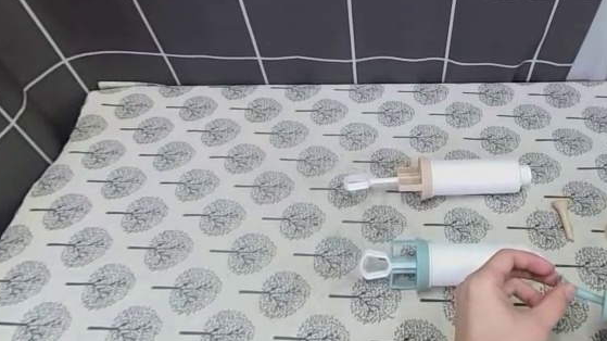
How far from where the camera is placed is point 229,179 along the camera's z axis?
63.2cm

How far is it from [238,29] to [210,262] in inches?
11.98

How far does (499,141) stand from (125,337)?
1.466ft

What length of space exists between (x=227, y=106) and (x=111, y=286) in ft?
0.874

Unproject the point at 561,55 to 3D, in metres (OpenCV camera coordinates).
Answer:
(0.337, -0.164, 0.609)

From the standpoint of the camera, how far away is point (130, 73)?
0.733 meters

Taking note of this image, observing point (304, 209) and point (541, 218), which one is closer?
point (541, 218)

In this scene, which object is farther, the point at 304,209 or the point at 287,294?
the point at 304,209

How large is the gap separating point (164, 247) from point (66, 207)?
133 millimetres

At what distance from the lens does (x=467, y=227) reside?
541 mm

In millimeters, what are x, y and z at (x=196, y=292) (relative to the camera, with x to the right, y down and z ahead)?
(-99, 129, 558)

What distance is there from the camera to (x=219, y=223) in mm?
598

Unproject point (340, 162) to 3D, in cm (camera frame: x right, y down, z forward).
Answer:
(4.4, -1.0, 62.1)

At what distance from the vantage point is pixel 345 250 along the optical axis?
21.81 inches

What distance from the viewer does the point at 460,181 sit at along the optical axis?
1.866 ft

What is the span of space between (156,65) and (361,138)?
0.299 m

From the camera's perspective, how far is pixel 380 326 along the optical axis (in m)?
0.502

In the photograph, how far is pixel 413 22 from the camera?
597mm

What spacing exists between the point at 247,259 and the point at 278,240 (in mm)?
36

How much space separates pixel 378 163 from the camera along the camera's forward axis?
0.609m
